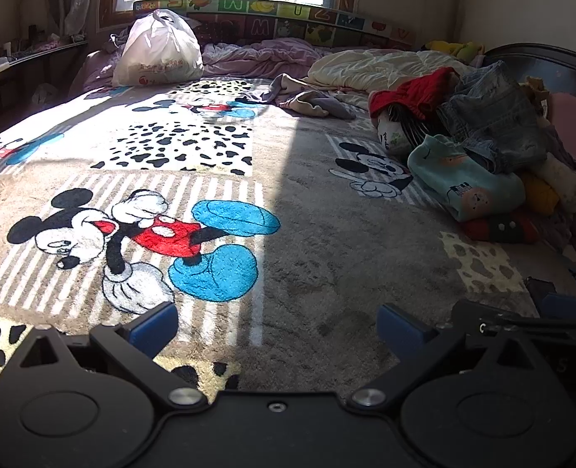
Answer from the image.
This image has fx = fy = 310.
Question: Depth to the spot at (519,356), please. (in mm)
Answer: 65 millimetres

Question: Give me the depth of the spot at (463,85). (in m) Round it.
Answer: 0.59 metres

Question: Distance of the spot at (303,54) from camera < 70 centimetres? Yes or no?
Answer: no

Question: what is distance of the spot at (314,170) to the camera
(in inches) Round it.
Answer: 22 inches

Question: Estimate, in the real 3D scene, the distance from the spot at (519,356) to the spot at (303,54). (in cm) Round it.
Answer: 154 centimetres

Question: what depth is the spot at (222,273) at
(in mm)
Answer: 330 millimetres

